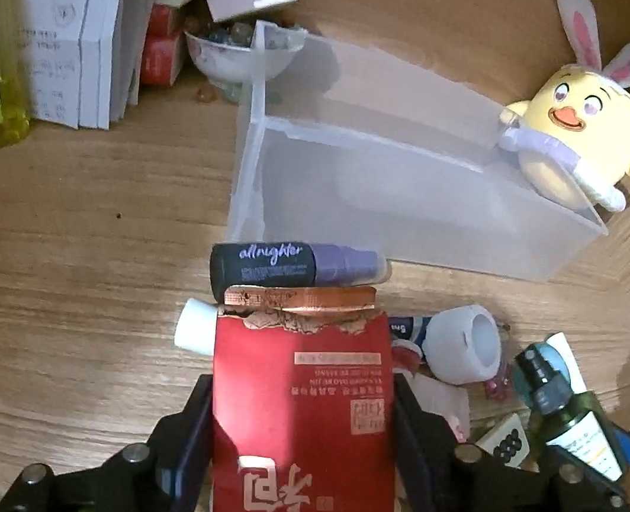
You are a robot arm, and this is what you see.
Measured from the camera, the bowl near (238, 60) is 25 cm away.
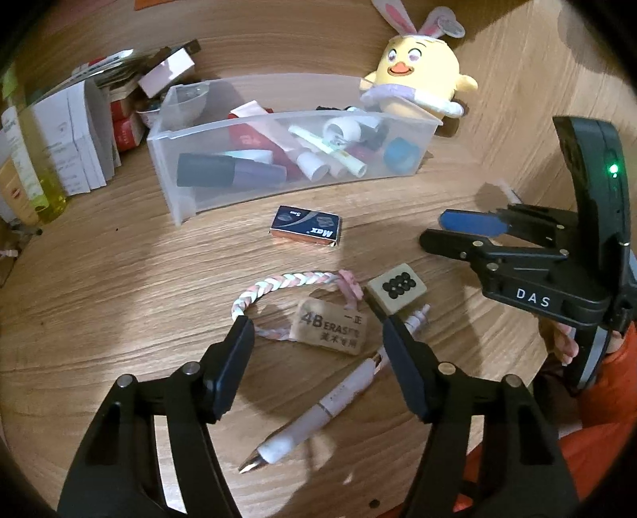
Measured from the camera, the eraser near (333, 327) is 12 cm away.
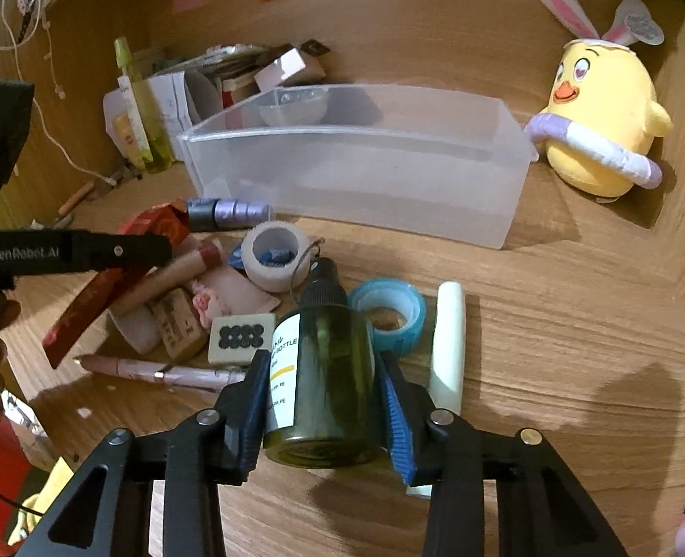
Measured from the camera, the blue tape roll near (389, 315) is 16 cm away.
